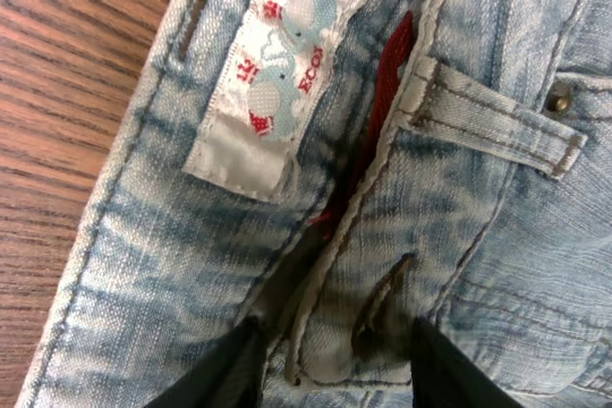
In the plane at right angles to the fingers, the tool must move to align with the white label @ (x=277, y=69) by one centimetre left and six centimetres up.
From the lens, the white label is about seven centimetres away.
